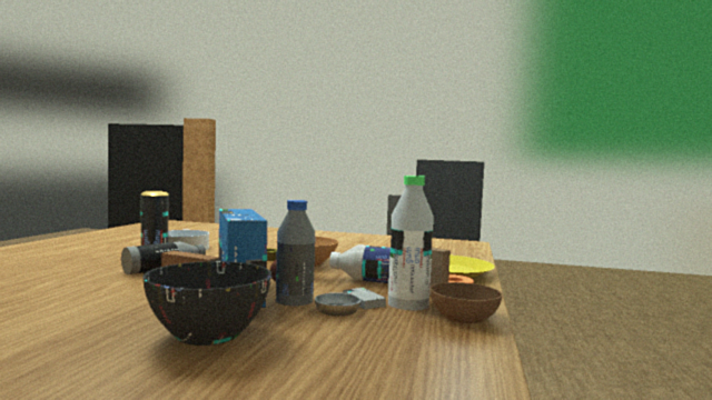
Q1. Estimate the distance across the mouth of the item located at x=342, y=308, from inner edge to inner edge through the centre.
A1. 6.2 cm.

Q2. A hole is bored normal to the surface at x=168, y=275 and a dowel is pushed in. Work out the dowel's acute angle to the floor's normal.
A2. 82 degrees.

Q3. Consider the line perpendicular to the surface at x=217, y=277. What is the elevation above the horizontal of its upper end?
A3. 15 degrees.

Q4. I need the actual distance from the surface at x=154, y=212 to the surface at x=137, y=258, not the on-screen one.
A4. 16.4 cm.

